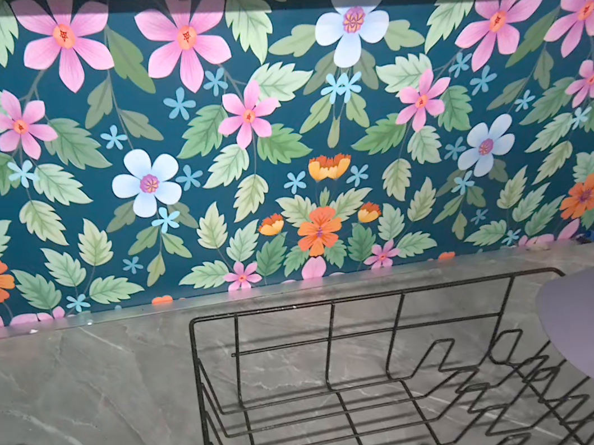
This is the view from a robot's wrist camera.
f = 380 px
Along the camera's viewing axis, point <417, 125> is 22.7 in out.
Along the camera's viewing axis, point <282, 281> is 24.8 in out.
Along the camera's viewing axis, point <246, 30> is 16.7 in out.
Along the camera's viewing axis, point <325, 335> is 20.9 in out.
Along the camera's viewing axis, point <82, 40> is 14.3 in out.
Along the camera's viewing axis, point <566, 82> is 24.7 in out.
